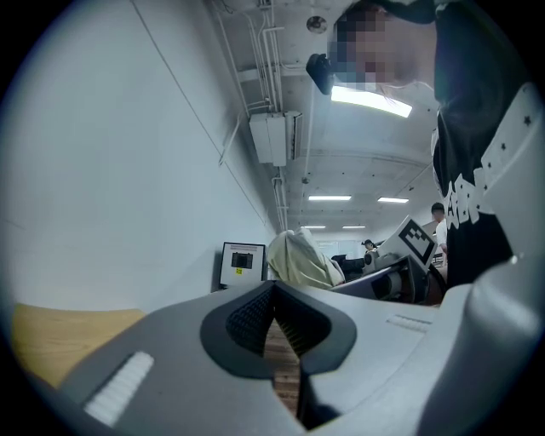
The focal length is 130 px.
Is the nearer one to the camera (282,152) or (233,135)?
(233,135)

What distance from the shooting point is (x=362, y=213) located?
541.5 centimetres

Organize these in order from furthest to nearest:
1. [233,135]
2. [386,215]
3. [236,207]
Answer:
1. [386,215]
2. [236,207]
3. [233,135]

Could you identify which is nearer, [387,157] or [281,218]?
[387,157]

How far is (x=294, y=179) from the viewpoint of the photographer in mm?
4028

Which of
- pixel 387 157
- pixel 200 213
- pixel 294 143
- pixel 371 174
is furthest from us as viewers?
pixel 371 174

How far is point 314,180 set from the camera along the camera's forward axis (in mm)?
4055

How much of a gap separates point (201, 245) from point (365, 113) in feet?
10.464

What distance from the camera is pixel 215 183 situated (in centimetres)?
124.0

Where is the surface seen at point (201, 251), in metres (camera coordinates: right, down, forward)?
(-0.620, 0.295, 1.007)

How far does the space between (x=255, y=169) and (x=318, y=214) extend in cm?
417.6

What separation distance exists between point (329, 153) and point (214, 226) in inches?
108.71

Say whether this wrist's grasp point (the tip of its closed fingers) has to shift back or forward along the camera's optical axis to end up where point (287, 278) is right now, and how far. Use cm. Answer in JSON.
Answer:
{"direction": "forward", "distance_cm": 5.9}

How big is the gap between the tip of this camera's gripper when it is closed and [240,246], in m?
1.131

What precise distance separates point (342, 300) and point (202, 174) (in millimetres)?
1238

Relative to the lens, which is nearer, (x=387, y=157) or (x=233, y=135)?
(x=233, y=135)

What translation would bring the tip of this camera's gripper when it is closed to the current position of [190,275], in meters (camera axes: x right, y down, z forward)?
(-0.647, 0.394, 0.732)

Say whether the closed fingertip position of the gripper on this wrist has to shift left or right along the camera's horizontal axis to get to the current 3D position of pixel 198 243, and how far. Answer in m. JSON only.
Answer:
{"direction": "left", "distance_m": 0.632}

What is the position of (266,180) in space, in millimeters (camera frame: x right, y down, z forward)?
(-183, -1115, 3711)

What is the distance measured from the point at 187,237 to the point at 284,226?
4.978 meters

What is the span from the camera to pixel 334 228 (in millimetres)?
6721

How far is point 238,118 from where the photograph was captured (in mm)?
1464

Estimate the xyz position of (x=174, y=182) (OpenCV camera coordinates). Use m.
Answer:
(-0.666, -0.238, 0.732)

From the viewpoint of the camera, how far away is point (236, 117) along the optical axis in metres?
1.584

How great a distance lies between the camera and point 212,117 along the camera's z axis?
1.047 meters

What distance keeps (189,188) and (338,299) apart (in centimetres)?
109.7

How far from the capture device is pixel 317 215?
603.0cm
